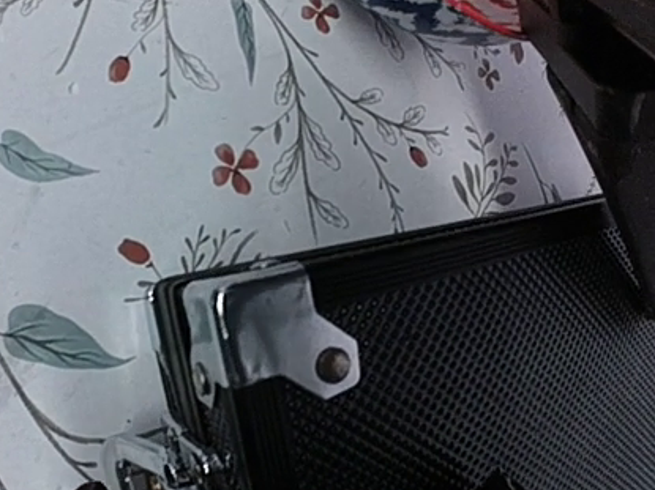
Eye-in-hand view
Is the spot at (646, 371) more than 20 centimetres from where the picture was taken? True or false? False
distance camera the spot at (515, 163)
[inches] Around 7.9 inches
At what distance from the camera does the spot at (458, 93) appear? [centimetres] Around 19.0 centimetres
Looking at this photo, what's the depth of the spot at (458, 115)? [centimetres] Around 18.9 centimetres
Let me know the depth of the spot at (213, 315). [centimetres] Around 7.5 centimetres
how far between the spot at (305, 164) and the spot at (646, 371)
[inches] Around 4.6 inches
